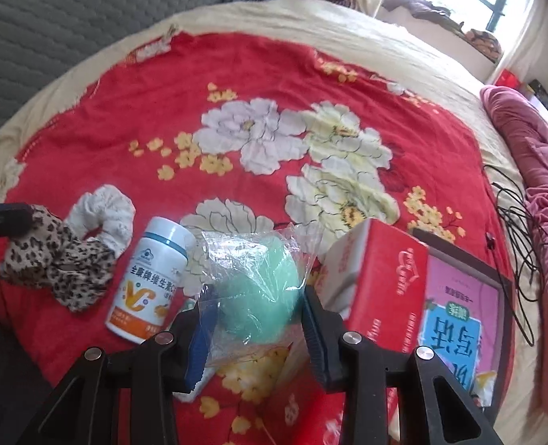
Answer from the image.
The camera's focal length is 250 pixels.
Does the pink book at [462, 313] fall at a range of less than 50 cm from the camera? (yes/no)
Yes

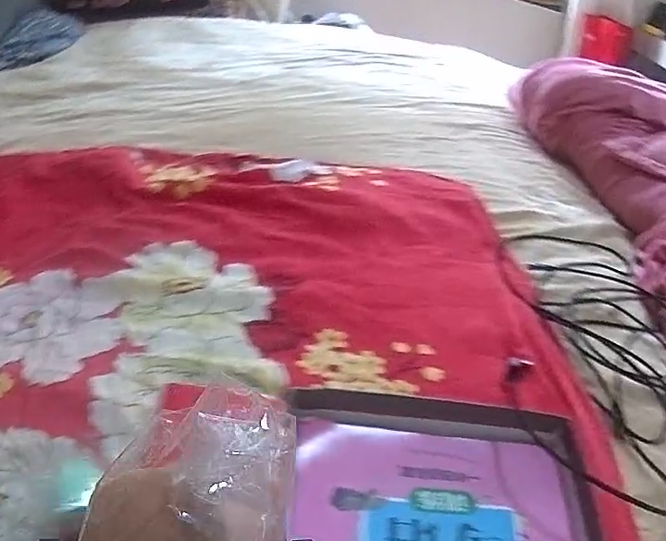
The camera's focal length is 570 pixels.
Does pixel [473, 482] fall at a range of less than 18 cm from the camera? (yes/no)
No

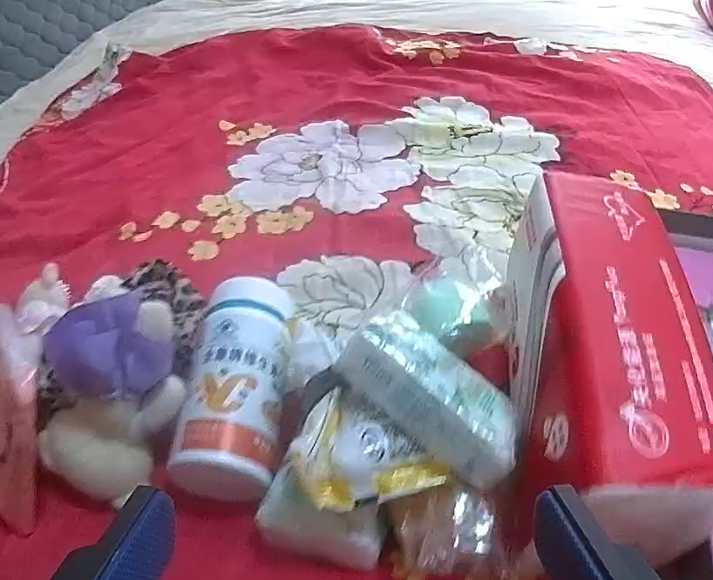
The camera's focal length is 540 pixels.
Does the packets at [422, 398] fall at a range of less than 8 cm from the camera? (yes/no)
No

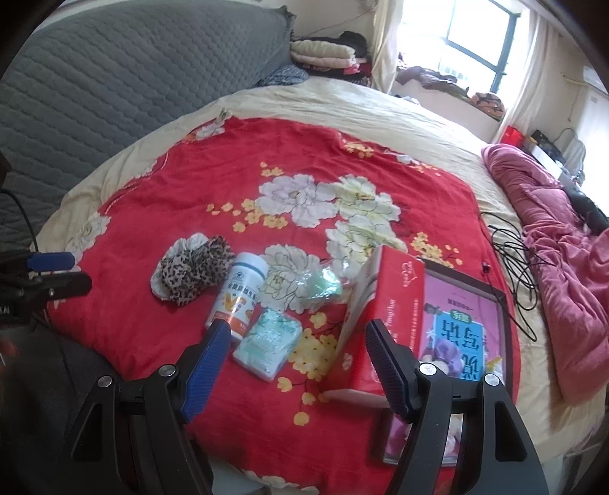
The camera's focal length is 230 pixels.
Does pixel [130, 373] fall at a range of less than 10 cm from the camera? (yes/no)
No

